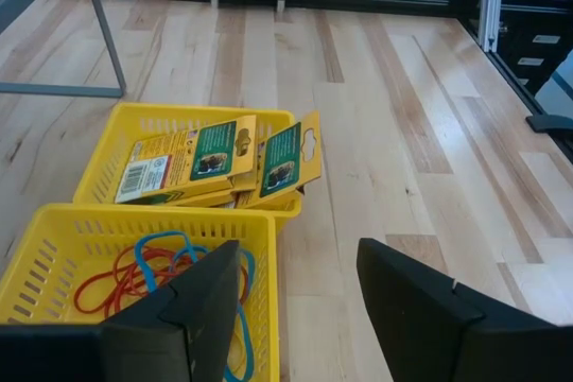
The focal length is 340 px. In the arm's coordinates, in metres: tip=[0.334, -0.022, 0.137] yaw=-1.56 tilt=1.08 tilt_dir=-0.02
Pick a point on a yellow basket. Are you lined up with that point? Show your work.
Yellow basket: pixel (76, 235)
Where the gripper would land, going straight down: (283, 347)
Offset right in the picture ≈ -0.139 m
Offset up in the picture ≈ 0.078 m
Picture right, in the arm's axes = (cos(yaw), sin(yaw)) = (cos(-1.56), sin(-1.56)) = (0.011, -1.000)
Picture up, in the arm's axes = (-sin(yaw), cos(yaw)) = (1.000, 0.011)
Move = offset right · picture right + offset up · picture up = -0.139 · (0.011, -1.000) + 0.078 · (1.000, 0.011) = (0.076, 0.140) m
New position = tip + move = (0.334, -0.022) + (0.076, 0.140) = (0.410, 0.118) m
Distance to move = √(0.076² + 0.140²) = 0.159 m
Lined up (within 0.02 m)? 0.159 ≥ 0.02, so no
